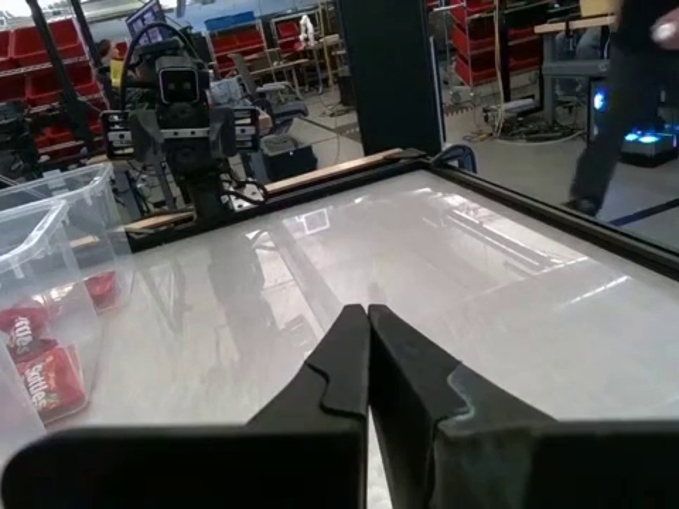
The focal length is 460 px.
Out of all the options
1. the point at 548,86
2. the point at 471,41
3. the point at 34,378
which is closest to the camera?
the point at 34,378

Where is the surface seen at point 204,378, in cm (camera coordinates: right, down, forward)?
(-11.1, 10.1, 37.2)

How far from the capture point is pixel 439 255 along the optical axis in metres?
0.479

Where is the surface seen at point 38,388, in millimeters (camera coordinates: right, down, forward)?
(-235, 104, 348)

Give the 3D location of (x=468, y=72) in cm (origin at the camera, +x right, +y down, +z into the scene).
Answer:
(115.6, -162.7, 412.1)

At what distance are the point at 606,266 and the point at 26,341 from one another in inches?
18.64

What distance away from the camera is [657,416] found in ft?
0.859

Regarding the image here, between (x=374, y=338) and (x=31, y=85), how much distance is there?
322.7cm

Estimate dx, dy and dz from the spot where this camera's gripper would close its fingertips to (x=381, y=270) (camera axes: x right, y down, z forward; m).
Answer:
(0.036, -0.002, 0.367)

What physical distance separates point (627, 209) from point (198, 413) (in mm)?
2634

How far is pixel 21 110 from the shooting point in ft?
7.778

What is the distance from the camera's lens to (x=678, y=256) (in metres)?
0.382

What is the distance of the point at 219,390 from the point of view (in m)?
0.353

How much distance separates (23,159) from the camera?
216.4 cm

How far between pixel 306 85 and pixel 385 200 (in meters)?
3.614

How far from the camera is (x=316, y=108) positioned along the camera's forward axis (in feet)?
13.451

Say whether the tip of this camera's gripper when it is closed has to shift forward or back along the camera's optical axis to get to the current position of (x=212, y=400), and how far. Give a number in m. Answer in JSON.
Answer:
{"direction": "forward", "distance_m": 0.236}

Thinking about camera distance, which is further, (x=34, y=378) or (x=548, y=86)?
(x=548, y=86)

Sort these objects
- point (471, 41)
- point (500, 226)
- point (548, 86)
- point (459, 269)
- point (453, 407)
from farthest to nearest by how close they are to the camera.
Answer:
1. point (471, 41)
2. point (548, 86)
3. point (500, 226)
4. point (459, 269)
5. point (453, 407)

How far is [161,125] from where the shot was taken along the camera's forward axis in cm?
53.1

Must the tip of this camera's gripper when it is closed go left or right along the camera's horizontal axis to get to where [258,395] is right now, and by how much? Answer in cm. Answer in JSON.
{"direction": "left", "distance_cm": 6.8}

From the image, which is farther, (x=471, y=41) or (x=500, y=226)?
(x=471, y=41)

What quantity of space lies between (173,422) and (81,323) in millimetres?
166

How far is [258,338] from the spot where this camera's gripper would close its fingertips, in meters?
0.314

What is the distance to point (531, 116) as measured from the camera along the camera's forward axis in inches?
153.81

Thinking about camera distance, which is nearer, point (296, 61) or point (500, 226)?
point (500, 226)

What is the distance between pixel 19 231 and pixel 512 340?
0.467 metres
